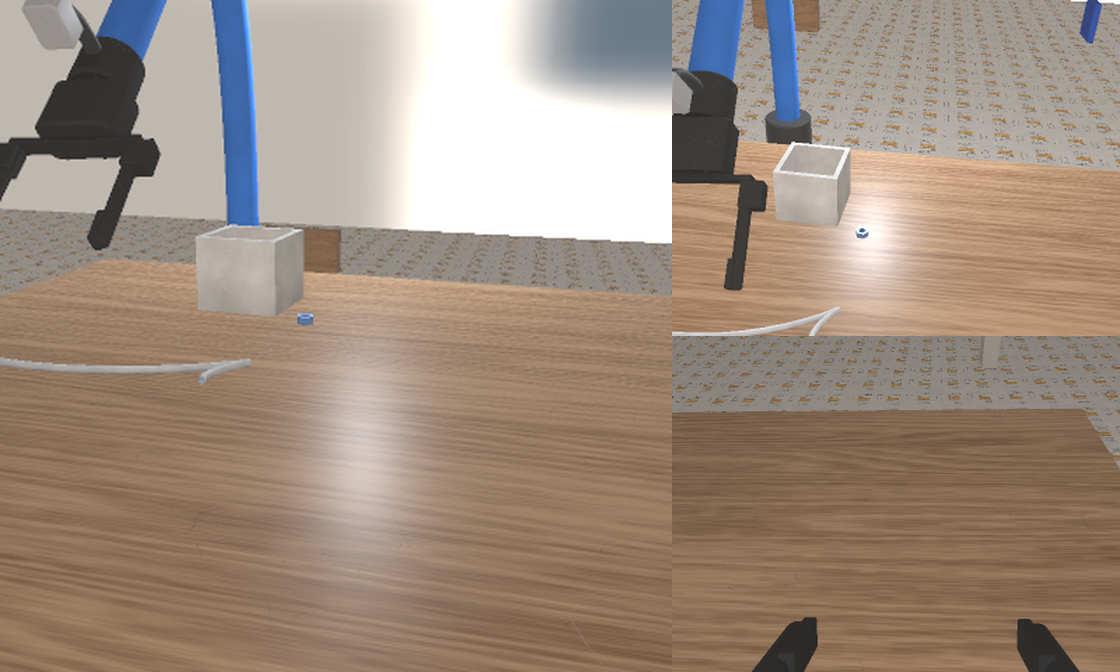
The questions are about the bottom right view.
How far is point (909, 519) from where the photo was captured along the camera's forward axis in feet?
1.148

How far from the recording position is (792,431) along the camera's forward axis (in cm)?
48.4

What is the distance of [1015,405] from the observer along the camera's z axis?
1.534 meters

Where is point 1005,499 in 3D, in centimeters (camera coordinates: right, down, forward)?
(12.8, -0.6, 35.4)

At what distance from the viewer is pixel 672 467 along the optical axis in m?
0.450

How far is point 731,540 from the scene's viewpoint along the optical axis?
0.356m

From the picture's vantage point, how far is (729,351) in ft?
7.616

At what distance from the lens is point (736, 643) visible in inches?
11.16

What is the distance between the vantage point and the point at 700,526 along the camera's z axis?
1.225 feet

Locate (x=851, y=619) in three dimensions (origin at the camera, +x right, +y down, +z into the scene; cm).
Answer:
(-3.6, 9.7, 28.5)

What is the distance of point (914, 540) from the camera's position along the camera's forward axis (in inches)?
13.03
